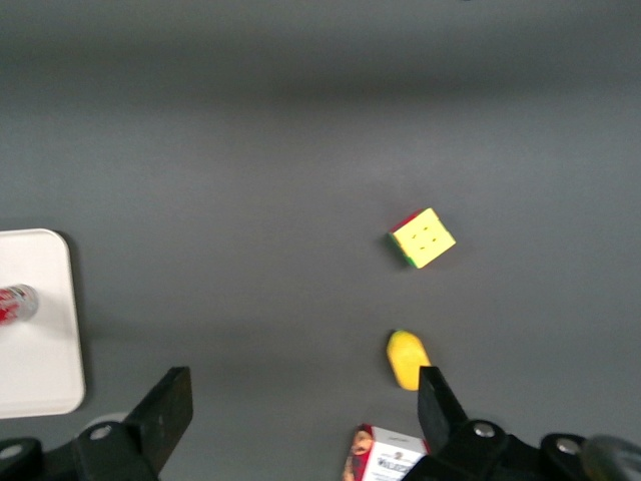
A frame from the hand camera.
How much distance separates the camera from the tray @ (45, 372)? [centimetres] 54.4 cm
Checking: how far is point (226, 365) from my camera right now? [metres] 0.545 m
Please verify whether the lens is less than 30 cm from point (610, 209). no
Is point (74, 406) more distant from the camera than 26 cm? yes
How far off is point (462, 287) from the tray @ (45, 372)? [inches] 23.7 in
